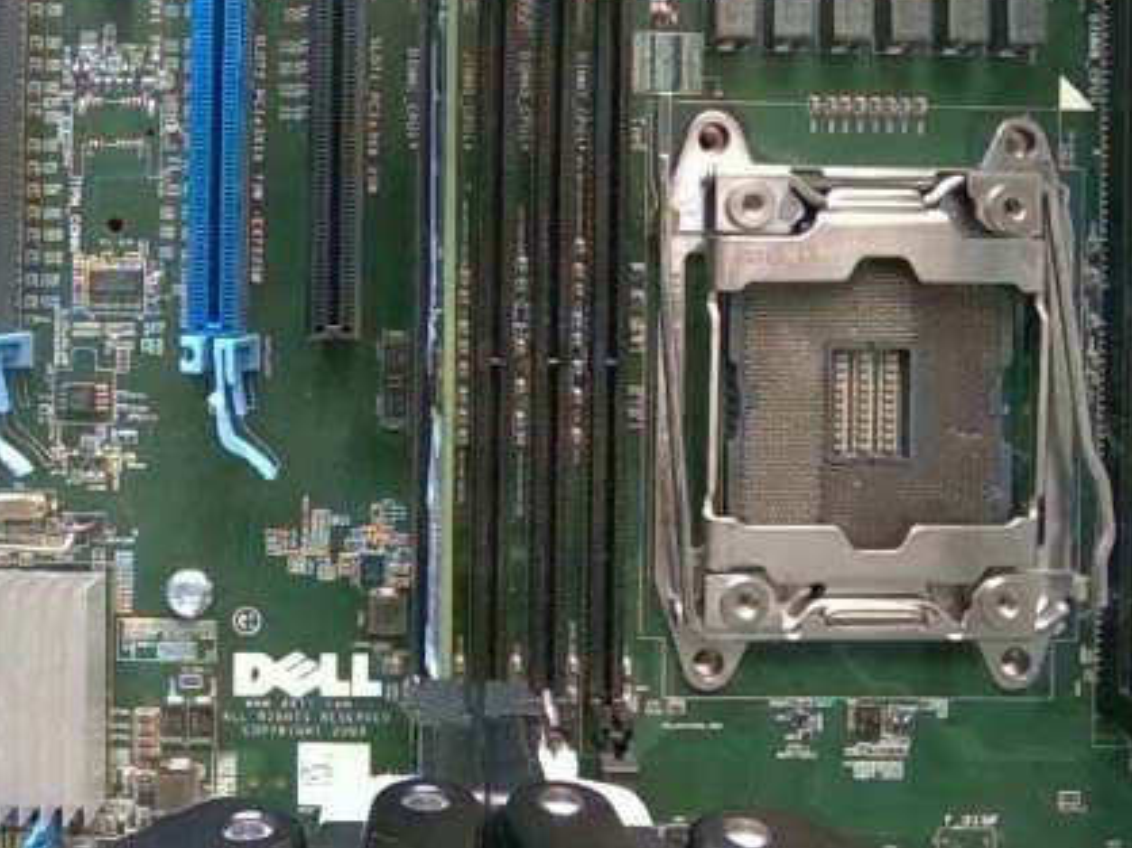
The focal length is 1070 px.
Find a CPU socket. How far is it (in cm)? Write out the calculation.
Location: (873, 421)
Edges: (881, 172), (881, 638)
Span in pixels = 638 − 172 = 466 px
True span ≈ 8.3 cm
Distance = focal length × true span ÷ span in pixels = 1070 × 8.3 ÷ 466 = 19.1 cm
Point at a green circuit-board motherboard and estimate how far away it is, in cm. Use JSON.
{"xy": [253, 50], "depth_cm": 19.3}
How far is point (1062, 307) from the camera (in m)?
0.19
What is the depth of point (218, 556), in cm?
19.3
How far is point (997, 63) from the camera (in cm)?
19.4
